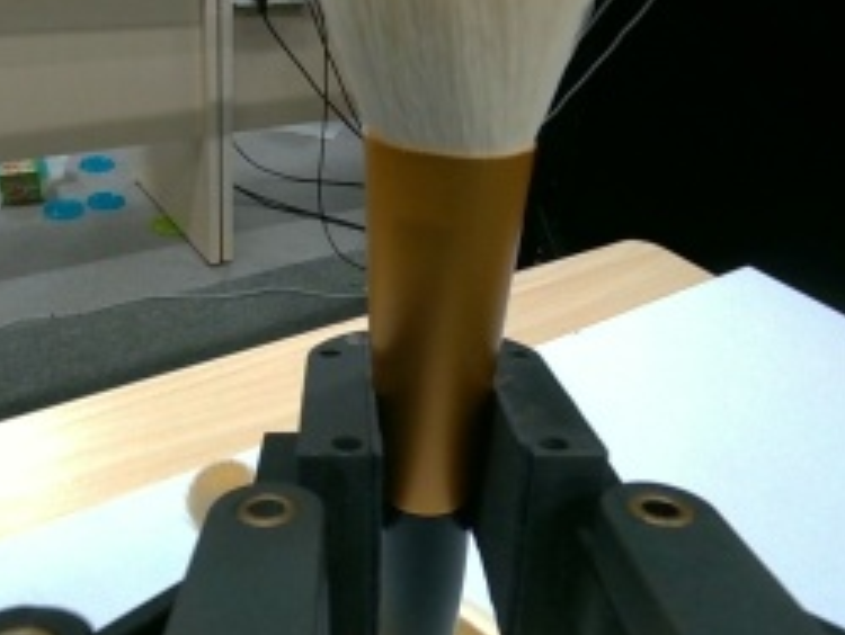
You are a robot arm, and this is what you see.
How wide should I open the fingers to get around the gold ferrule?
Answer:
about 16 mm
